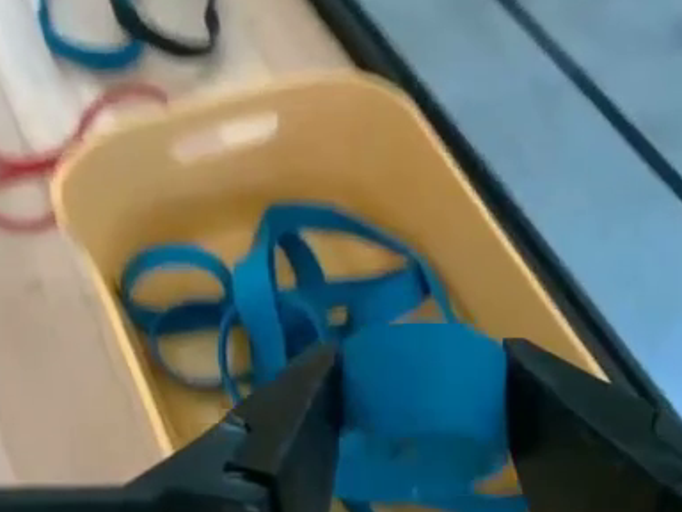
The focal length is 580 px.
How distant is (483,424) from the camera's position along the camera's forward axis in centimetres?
9.2

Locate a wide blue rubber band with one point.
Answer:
[412, 390]

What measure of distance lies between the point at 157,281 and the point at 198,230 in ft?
0.11

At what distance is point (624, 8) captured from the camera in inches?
77.93

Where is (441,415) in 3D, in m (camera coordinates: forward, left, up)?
(0.090, -0.016, -0.025)

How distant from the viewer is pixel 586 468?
7.0 centimetres

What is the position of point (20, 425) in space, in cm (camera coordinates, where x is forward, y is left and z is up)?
(23.3, 12.9, -6.8)

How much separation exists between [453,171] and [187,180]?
0.369 feet

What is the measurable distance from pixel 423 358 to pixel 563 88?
1.85 meters

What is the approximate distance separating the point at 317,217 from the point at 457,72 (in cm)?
155.5

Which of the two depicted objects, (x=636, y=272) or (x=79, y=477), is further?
(x=636, y=272)

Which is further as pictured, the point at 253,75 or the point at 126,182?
the point at 253,75

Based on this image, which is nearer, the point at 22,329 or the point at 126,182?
the point at 126,182

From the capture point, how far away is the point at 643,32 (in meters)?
1.93

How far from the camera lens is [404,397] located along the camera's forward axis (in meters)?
0.09

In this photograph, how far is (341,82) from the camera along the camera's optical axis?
9.65 inches

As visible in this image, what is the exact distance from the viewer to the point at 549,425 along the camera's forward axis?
0.264ft

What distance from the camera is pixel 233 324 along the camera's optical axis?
0.761ft
